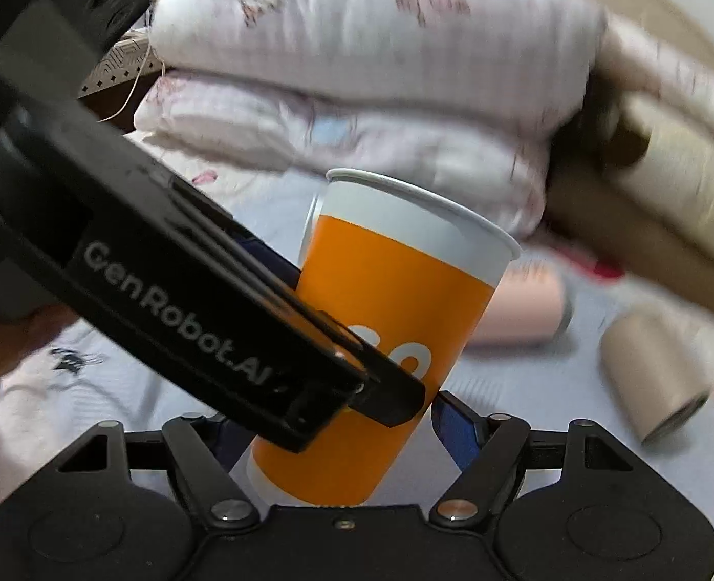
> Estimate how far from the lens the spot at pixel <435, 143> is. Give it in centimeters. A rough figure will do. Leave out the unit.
42
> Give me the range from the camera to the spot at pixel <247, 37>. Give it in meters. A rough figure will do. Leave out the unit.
0.40
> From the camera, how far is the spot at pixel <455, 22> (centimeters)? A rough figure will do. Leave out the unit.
32
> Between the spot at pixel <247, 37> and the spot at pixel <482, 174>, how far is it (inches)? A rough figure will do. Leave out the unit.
13
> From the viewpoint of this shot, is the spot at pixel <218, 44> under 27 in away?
yes
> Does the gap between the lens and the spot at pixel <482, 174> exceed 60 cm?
no
